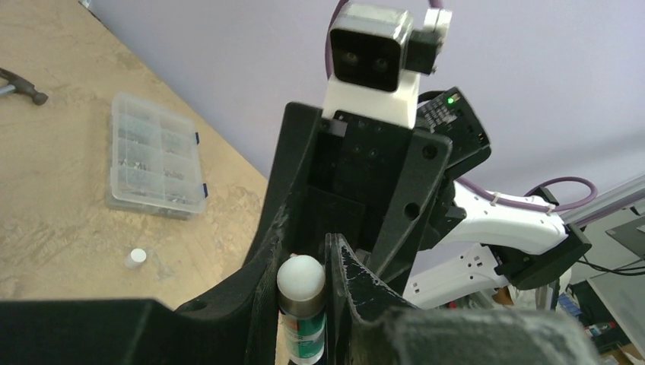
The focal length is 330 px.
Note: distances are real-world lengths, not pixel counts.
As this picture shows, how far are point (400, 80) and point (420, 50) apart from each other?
2.2 centimetres

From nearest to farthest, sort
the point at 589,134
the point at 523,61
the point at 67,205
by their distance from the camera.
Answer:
the point at 67,205, the point at 523,61, the point at 589,134

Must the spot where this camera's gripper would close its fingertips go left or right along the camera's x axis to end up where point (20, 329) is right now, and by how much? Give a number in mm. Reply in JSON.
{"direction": "left", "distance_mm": 22}

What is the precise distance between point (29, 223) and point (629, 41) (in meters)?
0.933

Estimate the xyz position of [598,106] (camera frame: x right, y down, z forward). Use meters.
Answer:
(0.523, -0.153, 0.622)

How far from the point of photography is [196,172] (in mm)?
557

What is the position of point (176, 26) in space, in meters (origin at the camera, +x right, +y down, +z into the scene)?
(-0.314, -0.330, 0.671)

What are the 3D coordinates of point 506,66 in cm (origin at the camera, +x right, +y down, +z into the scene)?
(33.8, -22.5, 61.3)

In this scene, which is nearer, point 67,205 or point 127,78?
point 67,205

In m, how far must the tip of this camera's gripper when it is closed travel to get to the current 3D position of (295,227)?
0.052

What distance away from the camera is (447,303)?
529 millimetres

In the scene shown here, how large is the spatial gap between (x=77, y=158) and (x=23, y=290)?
19.2cm

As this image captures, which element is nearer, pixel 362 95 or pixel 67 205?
pixel 362 95

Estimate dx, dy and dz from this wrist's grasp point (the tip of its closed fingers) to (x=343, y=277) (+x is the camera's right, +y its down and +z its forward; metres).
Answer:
(0.013, 0.002, -0.054)

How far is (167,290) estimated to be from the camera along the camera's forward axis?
447 millimetres

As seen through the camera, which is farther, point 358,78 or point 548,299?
point 548,299

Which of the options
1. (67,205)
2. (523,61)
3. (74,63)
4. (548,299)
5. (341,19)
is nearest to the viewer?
(341,19)

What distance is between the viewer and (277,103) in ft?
2.353

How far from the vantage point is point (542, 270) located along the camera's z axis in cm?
43.2

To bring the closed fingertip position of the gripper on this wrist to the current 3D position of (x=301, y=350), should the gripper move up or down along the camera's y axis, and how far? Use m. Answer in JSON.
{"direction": "down", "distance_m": 0.044}

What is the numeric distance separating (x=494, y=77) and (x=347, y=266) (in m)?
0.653

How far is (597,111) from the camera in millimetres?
627

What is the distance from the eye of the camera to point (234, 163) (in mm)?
721

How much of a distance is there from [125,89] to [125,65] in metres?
0.072

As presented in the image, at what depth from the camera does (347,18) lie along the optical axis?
0.174 metres

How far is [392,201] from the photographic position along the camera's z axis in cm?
17.4

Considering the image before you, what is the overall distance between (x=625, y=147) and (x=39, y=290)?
0.977 metres
